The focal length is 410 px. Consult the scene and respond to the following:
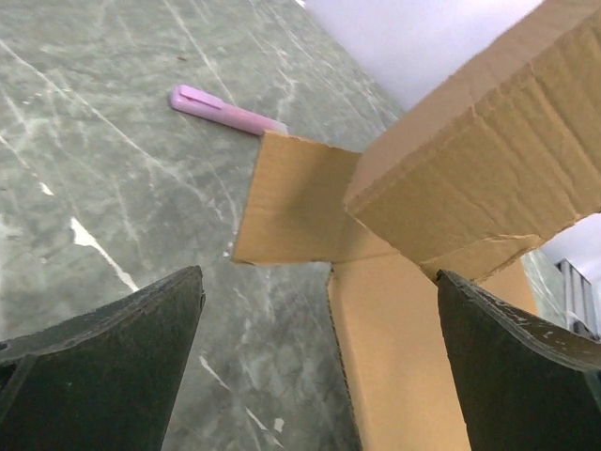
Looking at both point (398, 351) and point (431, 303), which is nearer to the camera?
point (398, 351)

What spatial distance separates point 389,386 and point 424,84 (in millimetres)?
662

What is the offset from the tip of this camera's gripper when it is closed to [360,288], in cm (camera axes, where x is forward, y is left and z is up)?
(6.5, -2.5, -1.5)

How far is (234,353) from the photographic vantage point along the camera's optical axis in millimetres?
258

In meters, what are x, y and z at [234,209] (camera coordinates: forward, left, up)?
(0.336, 0.053, 0.013)

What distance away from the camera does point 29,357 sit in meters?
0.072

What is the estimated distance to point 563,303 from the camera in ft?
1.964

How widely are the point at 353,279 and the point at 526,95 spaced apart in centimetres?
12.6

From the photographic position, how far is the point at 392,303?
0.227 meters

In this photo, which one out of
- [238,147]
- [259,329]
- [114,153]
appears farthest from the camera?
[238,147]

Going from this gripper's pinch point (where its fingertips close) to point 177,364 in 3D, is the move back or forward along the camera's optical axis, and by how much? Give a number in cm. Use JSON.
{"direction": "back", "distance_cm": 2.0}

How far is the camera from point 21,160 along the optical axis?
26.3cm

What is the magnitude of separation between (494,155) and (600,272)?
2.556ft

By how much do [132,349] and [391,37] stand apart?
77.3 centimetres

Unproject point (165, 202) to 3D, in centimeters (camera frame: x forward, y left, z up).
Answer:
(30.3, 9.7, 1.7)

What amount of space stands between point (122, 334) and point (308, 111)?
0.451 m

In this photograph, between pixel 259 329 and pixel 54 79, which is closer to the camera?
pixel 259 329

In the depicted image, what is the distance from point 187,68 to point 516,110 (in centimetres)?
37.5

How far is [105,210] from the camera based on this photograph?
0.894 feet

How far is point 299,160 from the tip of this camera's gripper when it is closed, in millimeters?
68

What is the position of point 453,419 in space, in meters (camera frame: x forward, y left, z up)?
(0.227, -0.089, -0.113)

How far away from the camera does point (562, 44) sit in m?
0.103

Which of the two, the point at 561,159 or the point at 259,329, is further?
the point at 259,329

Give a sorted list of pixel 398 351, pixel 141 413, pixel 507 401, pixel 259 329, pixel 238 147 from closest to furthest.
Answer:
pixel 507 401 < pixel 141 413 < pixel 398 351 < pixel 259 329 < pixel 238 147

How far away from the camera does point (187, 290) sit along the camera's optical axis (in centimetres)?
13.6

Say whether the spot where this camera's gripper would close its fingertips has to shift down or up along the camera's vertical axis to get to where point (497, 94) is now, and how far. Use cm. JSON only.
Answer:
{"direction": "up", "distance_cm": 5.7}

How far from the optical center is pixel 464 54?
0.687 m
